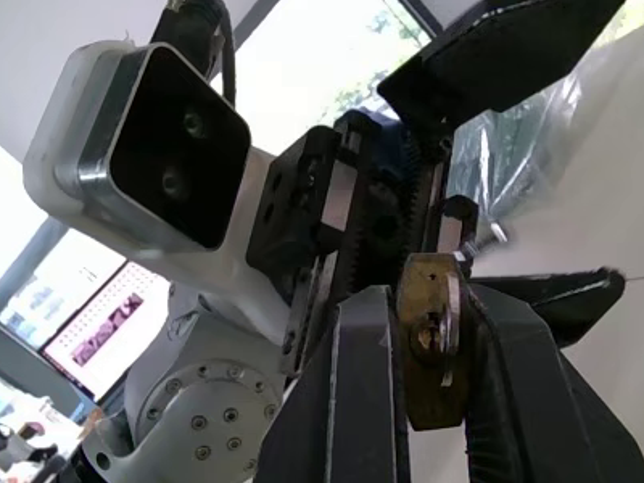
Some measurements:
Does the brass padlock located at <433, 346> appear deeper in the image than the surface at <60, 94>?
Answer: no
How far is the brass padlock located at <433, 346> from the surface at <561, 222> (metres)?
Answer: about 0.421 m
Looking at this photo, what's the depth of the surface at <342, 182> (metres)?
Answer: about 0.162 m
